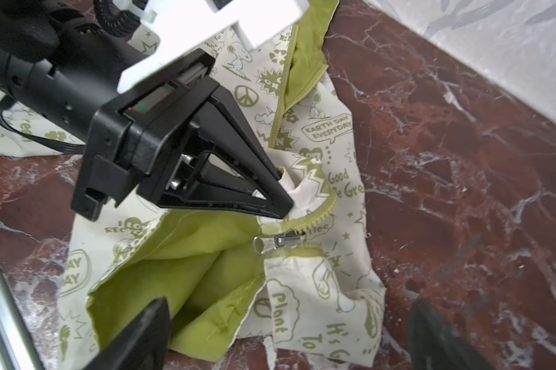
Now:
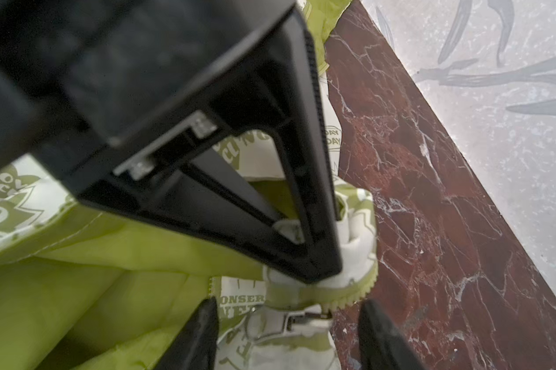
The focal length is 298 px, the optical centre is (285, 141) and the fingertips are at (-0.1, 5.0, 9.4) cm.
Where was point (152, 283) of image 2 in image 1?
[236, 262]
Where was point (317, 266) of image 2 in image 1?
[280, 205]
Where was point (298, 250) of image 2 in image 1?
[267, 201]
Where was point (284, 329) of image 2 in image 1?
[276, 246]
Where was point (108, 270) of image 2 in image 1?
[203, 258]
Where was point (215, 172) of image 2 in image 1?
[216, 175]
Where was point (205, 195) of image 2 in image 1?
[214, 189]
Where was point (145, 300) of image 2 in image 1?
[233, 273]
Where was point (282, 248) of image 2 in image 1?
[259, 203]
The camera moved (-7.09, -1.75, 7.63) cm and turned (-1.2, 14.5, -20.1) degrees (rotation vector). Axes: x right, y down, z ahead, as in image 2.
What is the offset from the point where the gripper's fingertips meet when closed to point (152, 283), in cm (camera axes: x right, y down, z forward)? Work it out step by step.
Match in image 1: (236, 262)
Lens distortion: small
Corrected for the turn = (236, 262) rotated by (1.2, -14.5, 20.1) degrees = (113, 226)
Parallax in y = 226 - 283 = -57 px
Pixels from centre = 226 - 141 = 85 px
Depth = (focal length * move down - pixels from centre * move ahead) / parallax = (298 * (-1.75) - 85 * 7.63) / (-57) = (-521.5 - 648.55) / (-57) = -1170.05 / (-57) = 20.5 cm
Right of the camera ≈ -9.2 cm
Down from the camera ≈ 9.1 cm
Offset = (right, down, depth) - fingertips = (-9.2, 9.1, 20.5) - (-0.1, 5.0, 9.4) = (-9.1, 4.1, 11.1) cm
Would closing now pinch that exact spot? no
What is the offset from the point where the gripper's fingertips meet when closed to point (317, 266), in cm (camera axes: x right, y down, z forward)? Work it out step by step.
Match in image 1: (280, 205)
Lens distortion: small
Corrected for the turn = (280, 205) rotated by (1.2, -14.5, 20.1) degrees = (182, 182)
Parallax in x = 182 - 317 = -135 px
Pixels from centre = 182 - 285 = -103 px
Depth = (focal length * move right - pixels from centre * move ahead) / parallax = (298 * (-7.09) - (-103) * 7.63) / (-135) = (-2112.82 - (-785.89)) / (-135) = -1326.93 / (-135) = 9.8 cm
Right of the camera ≈ 1.1 cm
Down from the camera ≈ 3.9 cm
Offset = (right, down, depth) - fingertips = (1.1, 3.9, 9.8) - (-0.1, 5.0, 9.4) = (1.2, -1.1, 0.4) cm
Would closing now pinch that exact spot? maybe
